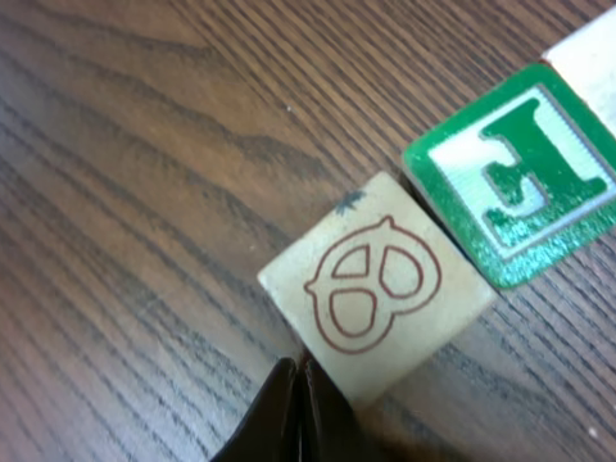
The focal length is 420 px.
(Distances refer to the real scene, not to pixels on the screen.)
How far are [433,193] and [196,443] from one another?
0.270ft

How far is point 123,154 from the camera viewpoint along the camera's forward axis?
0.385 ft

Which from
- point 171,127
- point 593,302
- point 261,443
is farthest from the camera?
point 171,127

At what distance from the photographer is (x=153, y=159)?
0.116 metres

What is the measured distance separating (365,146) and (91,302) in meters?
0.085

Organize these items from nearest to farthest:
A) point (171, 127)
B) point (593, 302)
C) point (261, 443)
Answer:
point (261, 443) < point (593, 302) < point (171, 127)

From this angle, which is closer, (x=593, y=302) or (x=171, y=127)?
(x=593, y=302)

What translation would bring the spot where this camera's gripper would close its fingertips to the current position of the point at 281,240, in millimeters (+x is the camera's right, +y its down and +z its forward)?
(-4, -32, 11)

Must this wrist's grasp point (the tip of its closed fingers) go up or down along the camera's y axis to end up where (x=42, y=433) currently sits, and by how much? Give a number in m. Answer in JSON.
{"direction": "down", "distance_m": 0.020}

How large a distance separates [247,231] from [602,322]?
84 mm

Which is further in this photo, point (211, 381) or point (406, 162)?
point (211, 381)

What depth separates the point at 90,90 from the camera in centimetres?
12.2

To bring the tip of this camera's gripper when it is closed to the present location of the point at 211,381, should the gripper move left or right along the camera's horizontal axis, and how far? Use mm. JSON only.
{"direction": "left", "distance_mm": 22}

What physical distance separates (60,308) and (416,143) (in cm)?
10.3

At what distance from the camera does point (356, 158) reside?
4.16 inches

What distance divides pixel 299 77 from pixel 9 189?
93 millimetres

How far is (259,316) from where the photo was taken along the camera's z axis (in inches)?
4.09

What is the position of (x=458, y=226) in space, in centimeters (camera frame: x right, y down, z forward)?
(2.5, -0.1, 7.1)

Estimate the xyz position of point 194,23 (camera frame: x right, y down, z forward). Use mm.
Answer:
(-33, -60, 120)

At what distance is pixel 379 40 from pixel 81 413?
126 millimetres

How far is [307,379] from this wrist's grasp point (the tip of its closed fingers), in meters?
0.012

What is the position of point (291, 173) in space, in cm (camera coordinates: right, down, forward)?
(-0.4, -1.5, 10.8)

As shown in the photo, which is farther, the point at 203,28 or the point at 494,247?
the point at 203,28

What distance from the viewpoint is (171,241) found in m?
0.111

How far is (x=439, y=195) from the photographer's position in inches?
2.82

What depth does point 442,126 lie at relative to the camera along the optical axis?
0.073m

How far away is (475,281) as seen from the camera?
7.1 cm
